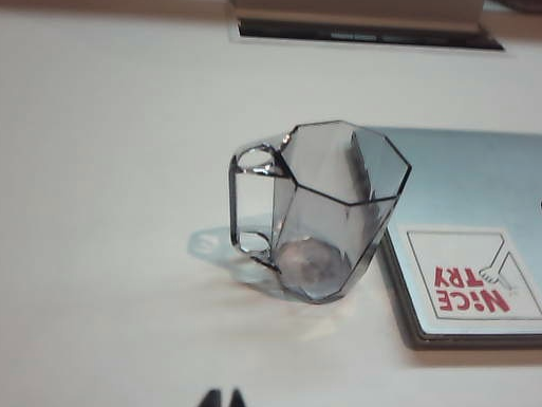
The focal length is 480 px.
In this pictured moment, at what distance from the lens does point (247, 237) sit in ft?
1.213

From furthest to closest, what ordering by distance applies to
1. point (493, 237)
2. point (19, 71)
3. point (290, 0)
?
point (290, 0)
point (19, 71)
point (493, 237)

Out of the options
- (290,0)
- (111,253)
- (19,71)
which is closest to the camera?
(111,253)

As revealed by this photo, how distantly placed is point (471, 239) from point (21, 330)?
0.319 meters

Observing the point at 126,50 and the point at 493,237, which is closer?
the point at 493,237

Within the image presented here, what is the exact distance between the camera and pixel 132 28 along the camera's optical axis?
1.963 ft

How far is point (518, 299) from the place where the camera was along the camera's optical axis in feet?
1.084

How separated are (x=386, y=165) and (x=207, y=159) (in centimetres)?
18.3

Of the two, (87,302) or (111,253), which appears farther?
(111,253)

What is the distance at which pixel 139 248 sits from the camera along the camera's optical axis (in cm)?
35.0

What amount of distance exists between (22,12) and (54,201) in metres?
0.347

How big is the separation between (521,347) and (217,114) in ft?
1.095

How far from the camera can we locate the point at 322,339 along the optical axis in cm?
31.2

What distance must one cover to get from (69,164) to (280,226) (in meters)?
0.211

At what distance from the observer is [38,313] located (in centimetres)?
30.3

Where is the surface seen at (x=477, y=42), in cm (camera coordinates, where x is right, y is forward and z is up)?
(29.1, 68.8, 22.7)

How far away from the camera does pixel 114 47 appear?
1.836 ft

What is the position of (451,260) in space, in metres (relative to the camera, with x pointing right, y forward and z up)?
(0.132, 0.349, -0.042)

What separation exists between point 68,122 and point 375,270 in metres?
0.307

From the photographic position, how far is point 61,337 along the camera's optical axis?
0.960ft

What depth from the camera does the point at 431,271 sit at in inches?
13.38

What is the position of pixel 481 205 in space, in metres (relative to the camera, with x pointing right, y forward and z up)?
(0.174, 0.398, -0.002)

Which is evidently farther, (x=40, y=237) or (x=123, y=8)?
(x=123, y=8)
